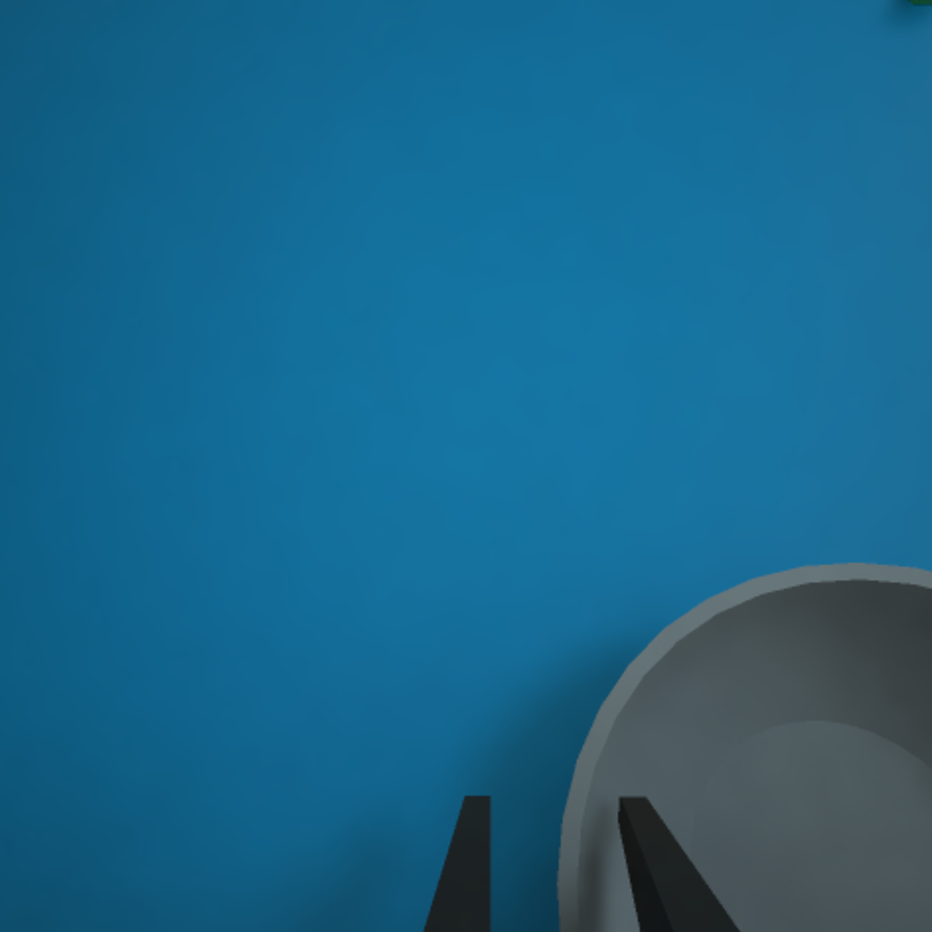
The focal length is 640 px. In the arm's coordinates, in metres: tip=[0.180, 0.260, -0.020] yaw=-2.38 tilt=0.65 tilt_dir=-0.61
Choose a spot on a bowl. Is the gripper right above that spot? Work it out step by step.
Bowl: pixel (863, 767)
Spot straight below the gripper: (561, 798)
Gap right in the image ≈ 0.060 m
Gap up in the image ≈ 0.006 m
Image right, in the arm's axes = (cos(yaw), sin(yaw)) = (cos(-2.38), sin(-2.38)) = (-0.724, -0.690)
Image up, in the arm's axes = (-sin(yaw), cos(yaw)) = (0.690, -0.724)
Move = gap right · image right + gap up · image up = 0.060 · (-0.724, -0.690) + 0.006 · (0.690, -0.724) = (-0.039, -0.046) m
Goal = tip + move = (0.180, 0.260) + (-0.039, -0.046) = (0.141, 0.214) m
Length of the move = √((-0.039)² + (-0.046)²) = 0.060 m
Lined up (within 0.02 m)? 0.060 ≥ 0.02, so no
